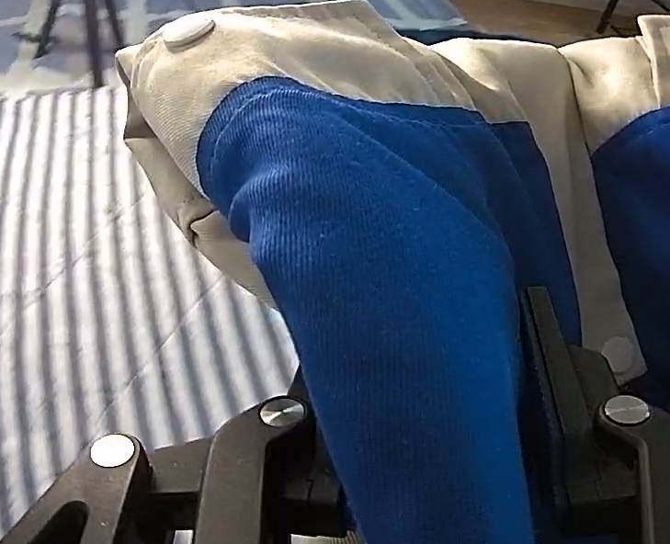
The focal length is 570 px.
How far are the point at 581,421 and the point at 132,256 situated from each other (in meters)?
0.420

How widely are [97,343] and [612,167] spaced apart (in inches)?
14.07

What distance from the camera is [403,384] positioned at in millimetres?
77

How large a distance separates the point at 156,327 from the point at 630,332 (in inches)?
13.17

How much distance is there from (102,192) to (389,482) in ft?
1.557

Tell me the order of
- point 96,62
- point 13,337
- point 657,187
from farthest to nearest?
point 96,62 > point 13,337 > point 657,187

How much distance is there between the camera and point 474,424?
76 mm

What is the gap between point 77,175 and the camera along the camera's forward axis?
48.9 cm

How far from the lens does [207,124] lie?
0.102 metres

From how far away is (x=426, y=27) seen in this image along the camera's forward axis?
0.852 metres

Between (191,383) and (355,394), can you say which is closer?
(355,394)

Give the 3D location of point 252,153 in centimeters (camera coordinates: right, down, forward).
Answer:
(-1.4, -2.0, 9.4)

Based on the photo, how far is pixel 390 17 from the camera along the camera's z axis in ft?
2.799

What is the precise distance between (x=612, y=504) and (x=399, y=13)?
3.078ft

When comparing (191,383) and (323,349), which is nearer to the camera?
(323,349)

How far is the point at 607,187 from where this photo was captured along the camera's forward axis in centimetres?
15.2

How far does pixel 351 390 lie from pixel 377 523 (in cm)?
1.9

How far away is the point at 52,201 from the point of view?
46.4 cm

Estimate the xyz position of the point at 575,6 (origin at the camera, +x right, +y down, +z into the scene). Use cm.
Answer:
(101.8, -112.9, 205.6)

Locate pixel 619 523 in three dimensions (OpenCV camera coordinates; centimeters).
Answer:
(3.7, 3.8, 6.7)

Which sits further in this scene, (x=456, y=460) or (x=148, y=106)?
(x=148, y=106)

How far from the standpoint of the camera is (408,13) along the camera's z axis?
884 mm

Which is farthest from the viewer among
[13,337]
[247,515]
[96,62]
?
[96,62]
